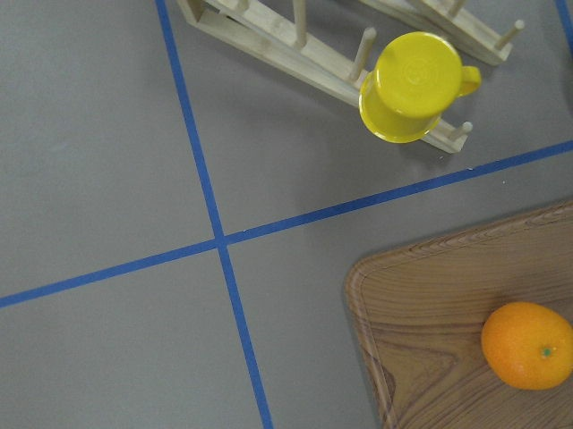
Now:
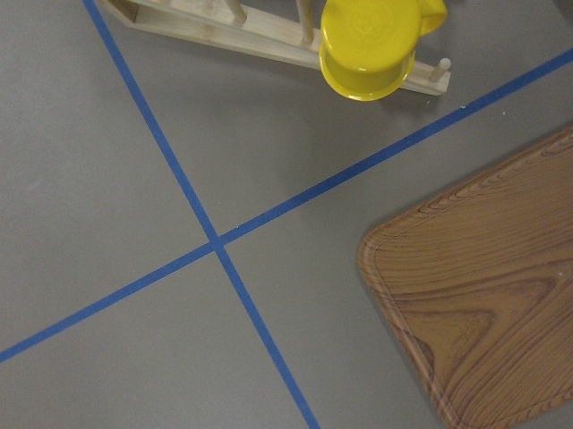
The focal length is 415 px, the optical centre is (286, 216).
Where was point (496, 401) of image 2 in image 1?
out of view
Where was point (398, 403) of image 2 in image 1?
out of view
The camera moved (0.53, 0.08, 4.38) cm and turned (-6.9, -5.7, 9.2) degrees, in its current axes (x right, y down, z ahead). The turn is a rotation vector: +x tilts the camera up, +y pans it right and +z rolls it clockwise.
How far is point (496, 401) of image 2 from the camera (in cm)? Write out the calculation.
Same point in image 1: out of view, so can't triangulate
Depth ≈ 36.7 cm
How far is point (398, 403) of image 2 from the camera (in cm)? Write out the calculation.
Same point in image 1: out of view, so can't triangulate
Depth ≈ 39.2 cm
